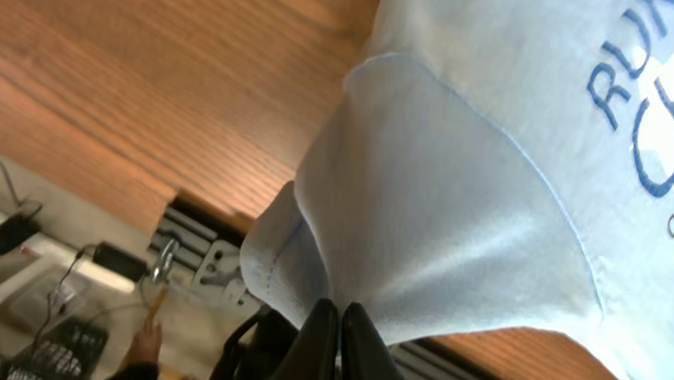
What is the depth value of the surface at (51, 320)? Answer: 147.1 centimetres
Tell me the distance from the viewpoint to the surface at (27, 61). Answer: 28.7 centimetres
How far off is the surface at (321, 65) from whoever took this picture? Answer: 26.6 centimetres
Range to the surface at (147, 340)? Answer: 130.8 centimetres
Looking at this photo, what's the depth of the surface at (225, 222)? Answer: 33.2 centimetres
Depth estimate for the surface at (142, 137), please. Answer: 30.5 centimetres
